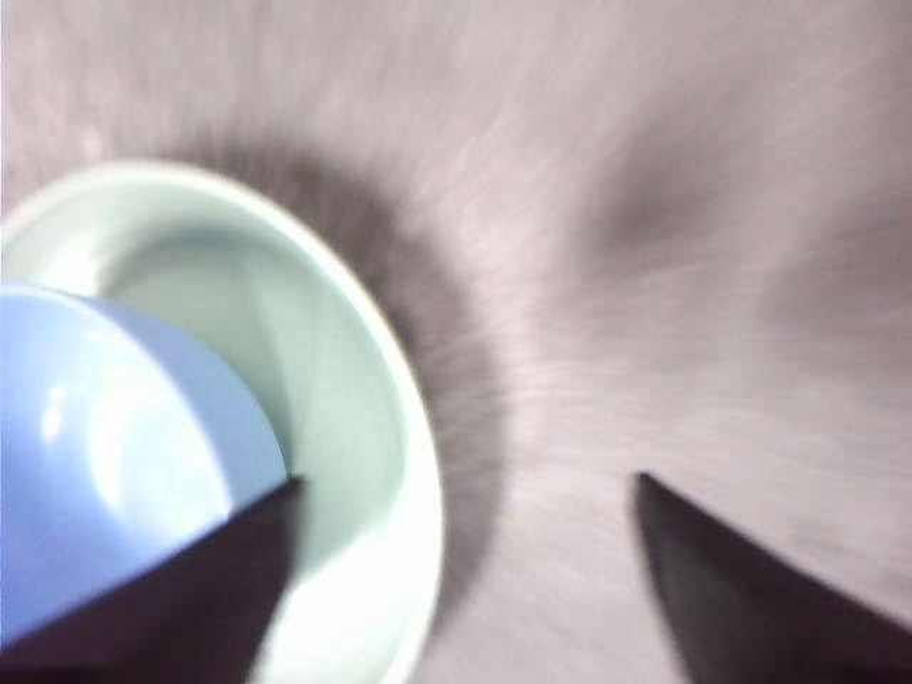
As pictured, is the plate at pixel (175, 241) to the right or the left of the gripper fingers? -> Left.
The bowl at pixel (140, 442) remains still. In the picture, must the plate at pixel (175, 241) travel down or up to get to it? -> Down.
In the photo, do the fingertips sit to the right or to the left of the bowl at pixel (140, 442)? -> Right.
After the gripper moves 0.21 m in its pointing direction, are the fingertips beyond the point level with the plate at pixel (175, 241)? -> Yes.
